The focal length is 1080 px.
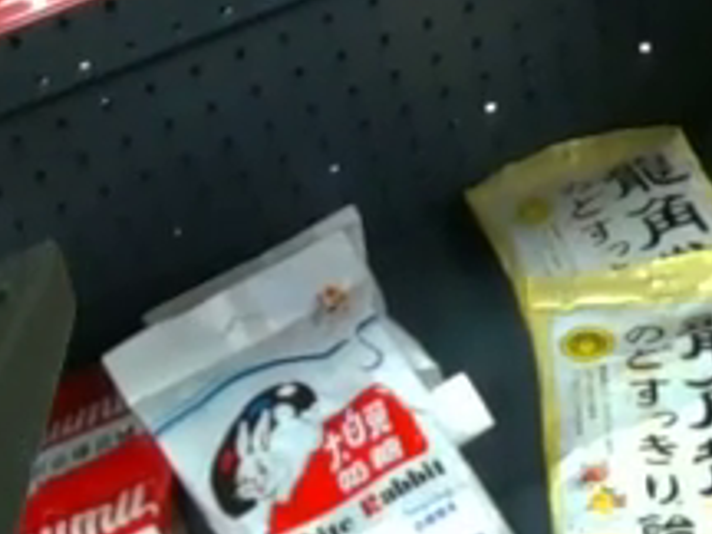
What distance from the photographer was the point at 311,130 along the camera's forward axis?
608 mm

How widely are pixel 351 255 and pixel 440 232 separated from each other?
0.294 feet

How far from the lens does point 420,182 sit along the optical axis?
2.119 feet

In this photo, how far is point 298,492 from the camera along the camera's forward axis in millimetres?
507

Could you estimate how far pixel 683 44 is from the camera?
0.63 metres

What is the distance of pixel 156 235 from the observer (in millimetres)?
625

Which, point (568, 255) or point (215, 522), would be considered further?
point (568, 255)

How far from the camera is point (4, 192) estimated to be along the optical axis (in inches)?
23.18

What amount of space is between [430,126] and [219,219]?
0.430 feet

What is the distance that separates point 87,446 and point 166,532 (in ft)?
0.27

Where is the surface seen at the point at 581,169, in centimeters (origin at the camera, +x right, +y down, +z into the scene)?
(13.1, -5.5, 63.0)

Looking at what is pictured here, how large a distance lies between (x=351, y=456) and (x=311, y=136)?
191mm

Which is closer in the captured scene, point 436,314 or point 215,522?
point 215,522

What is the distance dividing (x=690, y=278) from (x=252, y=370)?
231 mm

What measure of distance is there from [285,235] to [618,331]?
0.21 m

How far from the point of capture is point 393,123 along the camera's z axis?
617mm

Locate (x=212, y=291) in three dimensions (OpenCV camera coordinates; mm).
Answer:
(-76, 15, 590)

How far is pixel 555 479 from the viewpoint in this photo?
499 millimetres

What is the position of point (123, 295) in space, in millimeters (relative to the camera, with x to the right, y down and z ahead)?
(-135, 18, 642)

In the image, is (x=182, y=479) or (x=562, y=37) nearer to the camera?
(x=182, y=479)

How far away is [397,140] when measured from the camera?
62.6 cm
